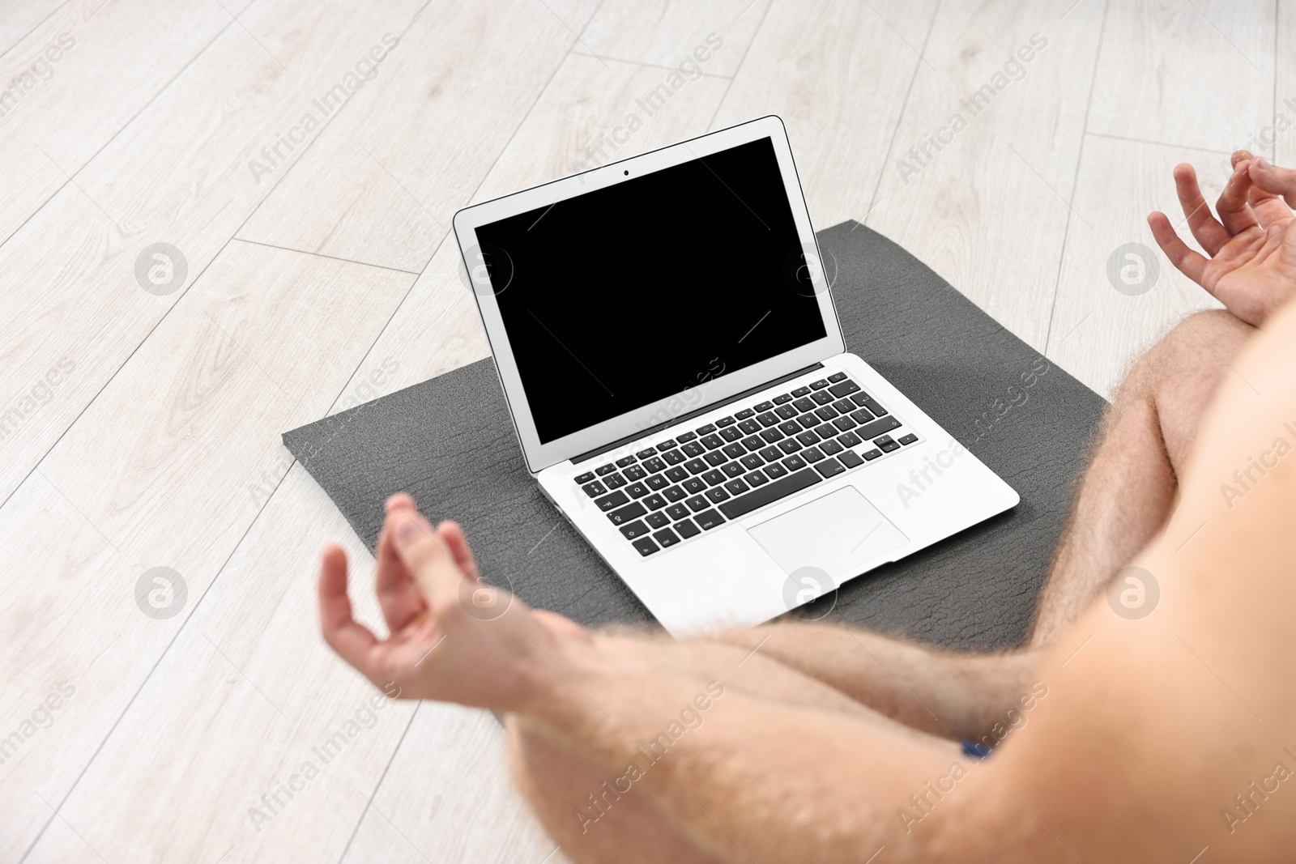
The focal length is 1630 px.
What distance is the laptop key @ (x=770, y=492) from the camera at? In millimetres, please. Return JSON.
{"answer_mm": 1256}

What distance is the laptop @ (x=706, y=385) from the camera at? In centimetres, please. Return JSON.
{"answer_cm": 132.2}

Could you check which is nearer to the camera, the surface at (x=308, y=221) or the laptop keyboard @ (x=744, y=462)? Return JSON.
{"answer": "laptop keyboard @ (x=744, y=462)"}

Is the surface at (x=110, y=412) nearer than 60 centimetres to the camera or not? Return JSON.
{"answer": false}

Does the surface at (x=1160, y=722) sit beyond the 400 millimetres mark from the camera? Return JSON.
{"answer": true}

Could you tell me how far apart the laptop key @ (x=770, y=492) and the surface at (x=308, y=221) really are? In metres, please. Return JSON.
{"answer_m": 0.729}

